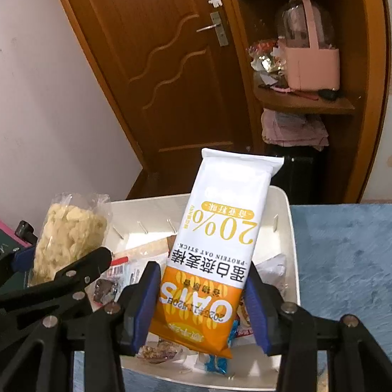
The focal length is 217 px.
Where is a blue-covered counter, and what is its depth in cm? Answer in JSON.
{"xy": [358, 267], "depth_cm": 24.7}
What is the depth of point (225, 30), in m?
0.767
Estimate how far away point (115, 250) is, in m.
0.388
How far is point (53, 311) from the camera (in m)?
0.079
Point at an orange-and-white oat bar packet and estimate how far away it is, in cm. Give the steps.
Pixel: (217, 249)
Edge pixels: (176, 238), (251, 258)
Size in the image = √((251 − 176)² + (258 − 238)²) = 78 px
Physical size ≈ 4.1 cm
Distance = focal length × physical size / size in the image = 217 × 4.1 / 78 = 11.4 cm
